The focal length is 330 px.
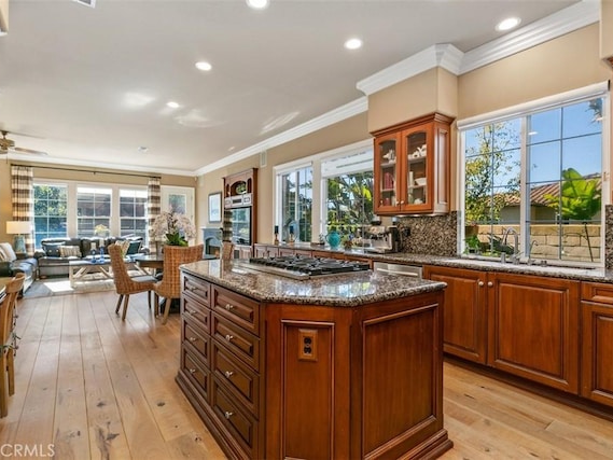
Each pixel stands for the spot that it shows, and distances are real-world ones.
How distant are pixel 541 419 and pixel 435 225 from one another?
186 cm

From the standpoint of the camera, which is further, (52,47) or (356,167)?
(356,167)

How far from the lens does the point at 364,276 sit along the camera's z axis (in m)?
2.03

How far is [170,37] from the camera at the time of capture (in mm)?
2777

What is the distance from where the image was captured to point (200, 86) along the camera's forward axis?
3.78m

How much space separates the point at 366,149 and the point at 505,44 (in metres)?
1.74

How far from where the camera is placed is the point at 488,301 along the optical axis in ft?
8.54

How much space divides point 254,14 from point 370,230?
96.2 inches

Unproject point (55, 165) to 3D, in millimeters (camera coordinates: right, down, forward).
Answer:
(-5926, -1524, 7615)

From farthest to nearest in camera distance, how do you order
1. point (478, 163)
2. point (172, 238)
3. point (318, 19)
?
1. point (172, 238)
2. point (478, 163)
3. point (318, 19)

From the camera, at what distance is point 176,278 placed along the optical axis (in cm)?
396

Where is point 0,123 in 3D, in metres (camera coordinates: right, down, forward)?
(-4.76, -1.66, 4.98)

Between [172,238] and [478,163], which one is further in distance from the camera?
[172,238]

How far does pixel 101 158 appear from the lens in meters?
7.70

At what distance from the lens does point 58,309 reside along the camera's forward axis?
14.7 ft

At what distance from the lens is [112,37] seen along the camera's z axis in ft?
9.01

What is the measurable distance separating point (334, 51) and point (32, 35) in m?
2.57

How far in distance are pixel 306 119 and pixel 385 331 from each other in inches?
160

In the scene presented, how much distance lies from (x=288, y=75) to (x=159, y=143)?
12.6ft

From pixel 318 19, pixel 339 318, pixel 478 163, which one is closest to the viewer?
pixel 339 318

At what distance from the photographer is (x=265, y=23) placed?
8.62 ft

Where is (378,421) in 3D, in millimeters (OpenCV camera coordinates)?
(328, 878, 1539)

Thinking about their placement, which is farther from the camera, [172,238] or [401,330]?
[172,238]
